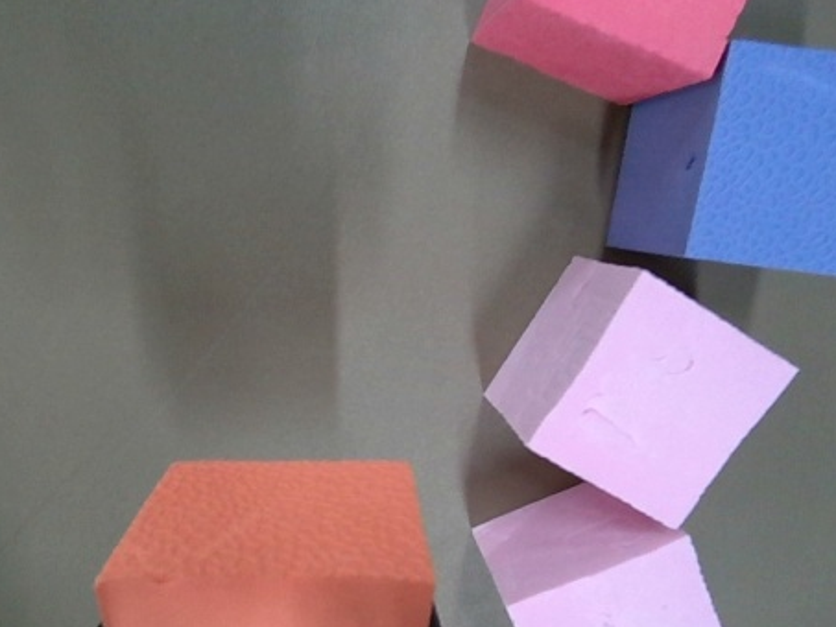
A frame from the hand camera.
### After rotating the frame by 180°, which direction from the purple block at (x=600, y=585), right or left, would you look to find the orange block at (x=264, y=591)?
Right

### If two balls were rolled at equal speed straight from the camera, one to the pink block at (x=633, y=388) and one to the orange block at (x=264, y=591), which object would be hit later, the orange block at (x=264, y=591) or the pink block at (x=633, y=388)?
The pink block

### If the robot shifts sideways to the camera's right, does it go away from or toward the pink block at (x=633, y=388)?
Toward

### If a fog effect that thickens with distance were added to this image, which of the orange block at (x=264, y=591) or the pink block at (x=633, y=388) would stay more clearly visible?
The orange block

### Ranking the objects by how close they appear to the image's bottom edge, closest first, does the orange block at (x=264, y=591) rank above the pink block at (x=633, y=388)?
Yes

### From the camera's view, which of the two is not the leftmost: the purple block at (x=600, y=585) or the orange block at (x=264, y=591)?
The purple block

